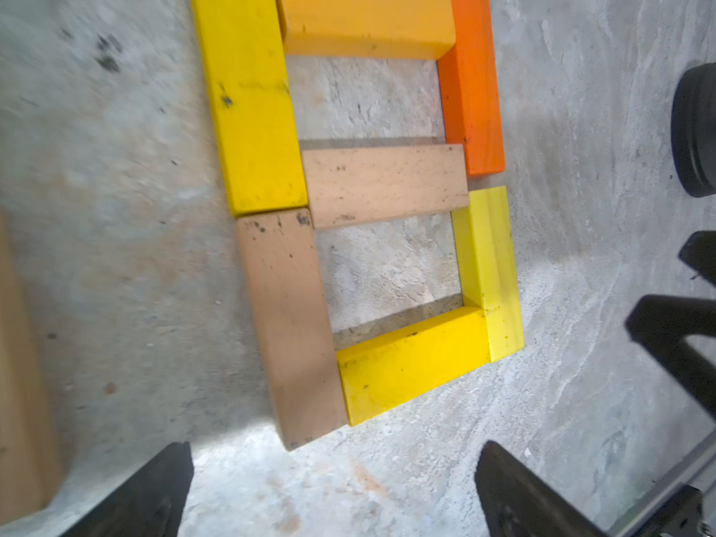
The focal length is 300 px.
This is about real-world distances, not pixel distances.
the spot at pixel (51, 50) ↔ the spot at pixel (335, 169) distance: 99 millimeters
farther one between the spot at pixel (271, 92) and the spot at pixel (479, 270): the spot at pixel (479, 270)
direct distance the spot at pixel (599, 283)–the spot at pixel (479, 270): 146 millimeters
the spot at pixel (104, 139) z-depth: 97 millimeters
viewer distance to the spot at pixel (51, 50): 90 millimeters
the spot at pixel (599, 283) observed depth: 250 millimeters
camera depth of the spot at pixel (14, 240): 84 millimeters
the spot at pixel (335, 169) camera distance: 127 millimeters
